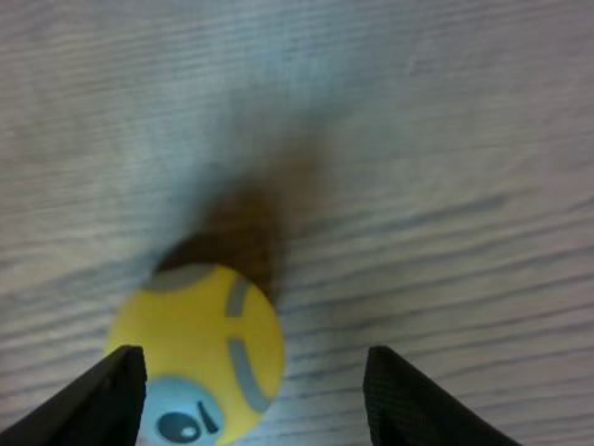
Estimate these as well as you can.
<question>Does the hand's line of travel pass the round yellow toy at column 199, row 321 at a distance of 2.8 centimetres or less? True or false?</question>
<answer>True.</answer>
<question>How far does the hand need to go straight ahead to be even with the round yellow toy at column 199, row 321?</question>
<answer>Ignoring sideways offset, the round yellow toy at column 199, row 321 is ahead of the fingertips along the tool axis by 24 millimetres.</answer>
